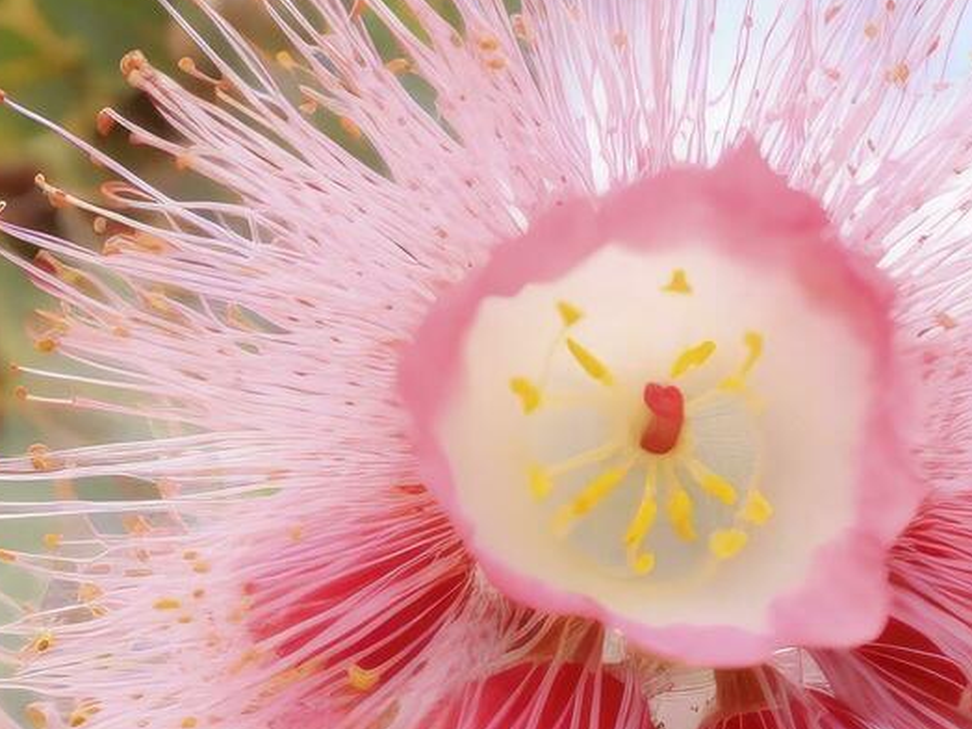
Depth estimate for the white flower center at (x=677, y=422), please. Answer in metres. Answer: About 0.146 m
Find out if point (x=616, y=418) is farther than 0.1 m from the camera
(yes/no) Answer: Yes
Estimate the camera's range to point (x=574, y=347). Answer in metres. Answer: About 0.145 m
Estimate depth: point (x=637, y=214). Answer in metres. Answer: About 0.144 m
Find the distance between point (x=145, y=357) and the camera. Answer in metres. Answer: About 0.152 m
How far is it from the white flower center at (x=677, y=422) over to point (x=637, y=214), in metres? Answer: About 0.009 m
